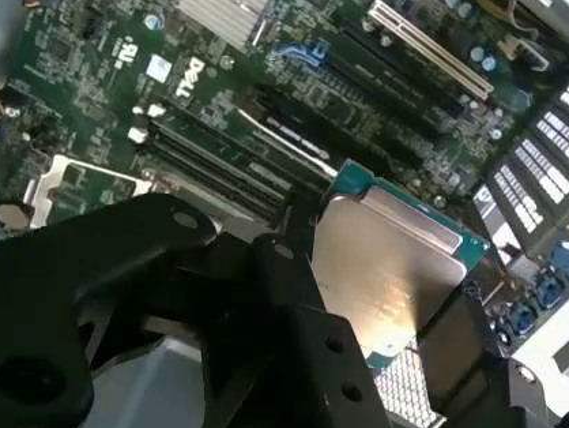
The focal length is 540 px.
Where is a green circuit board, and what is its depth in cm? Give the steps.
Pixel: (109, 49)
Edge pixels: (8, 85), (516, 85)
Span in the image = 516 − 8 = 508 px
True span ≈ 31.7 cm
Depth = focal length × true span ÷ span in the image = 540 × 31.7 ÷ 508 = 33.7 cm
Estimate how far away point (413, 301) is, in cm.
14.9
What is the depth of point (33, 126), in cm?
34.4
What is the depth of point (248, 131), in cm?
34.8
